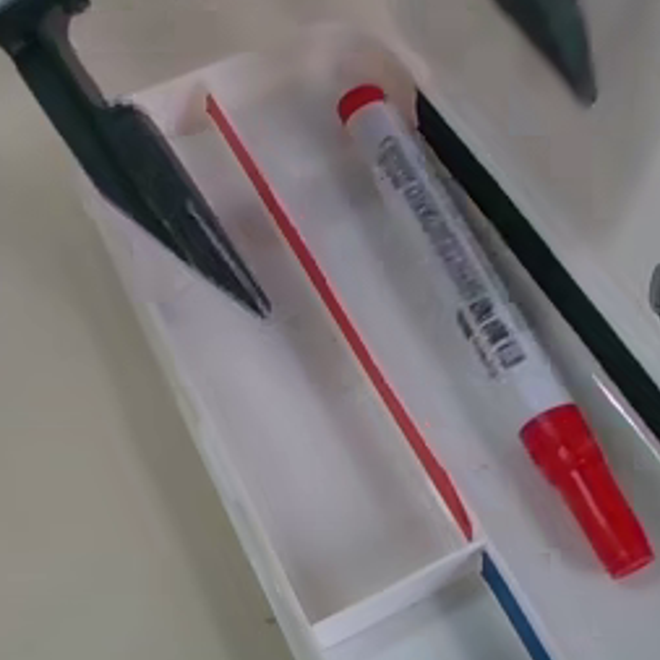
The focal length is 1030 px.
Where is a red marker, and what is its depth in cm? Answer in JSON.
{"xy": [556, 436], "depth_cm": 20.4}
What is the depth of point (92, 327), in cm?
23.7
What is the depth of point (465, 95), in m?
0.255
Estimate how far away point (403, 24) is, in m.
0.271
